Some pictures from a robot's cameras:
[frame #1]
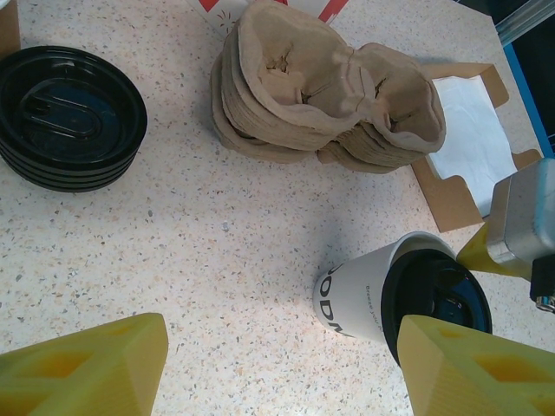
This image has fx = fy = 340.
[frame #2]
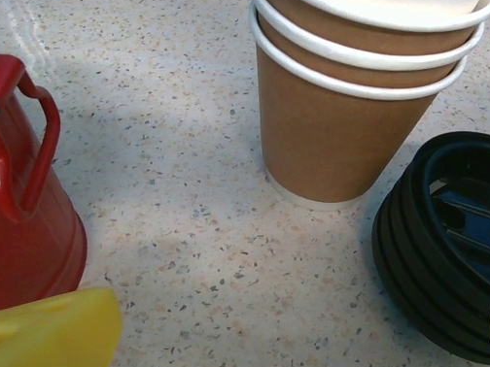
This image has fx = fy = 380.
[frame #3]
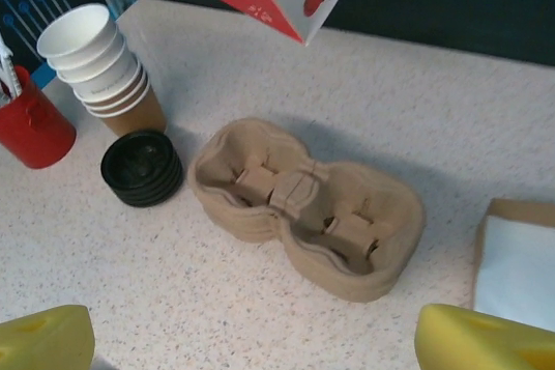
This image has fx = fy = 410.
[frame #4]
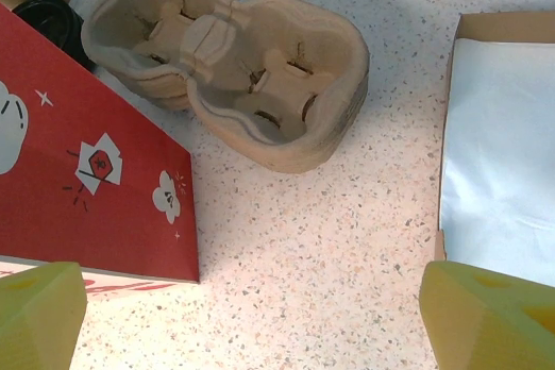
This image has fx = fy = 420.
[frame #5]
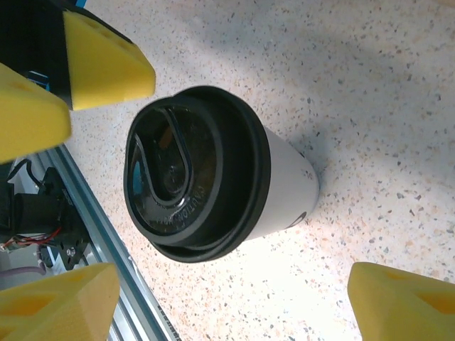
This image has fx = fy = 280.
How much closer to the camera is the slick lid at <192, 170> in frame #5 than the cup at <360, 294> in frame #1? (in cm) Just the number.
12.3
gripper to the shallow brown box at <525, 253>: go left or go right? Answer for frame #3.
right
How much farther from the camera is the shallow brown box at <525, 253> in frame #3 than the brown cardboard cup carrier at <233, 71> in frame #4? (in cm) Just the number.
5.6
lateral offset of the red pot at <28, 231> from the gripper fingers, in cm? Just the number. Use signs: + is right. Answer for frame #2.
-8.6
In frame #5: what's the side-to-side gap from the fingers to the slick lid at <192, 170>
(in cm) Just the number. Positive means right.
-1.7
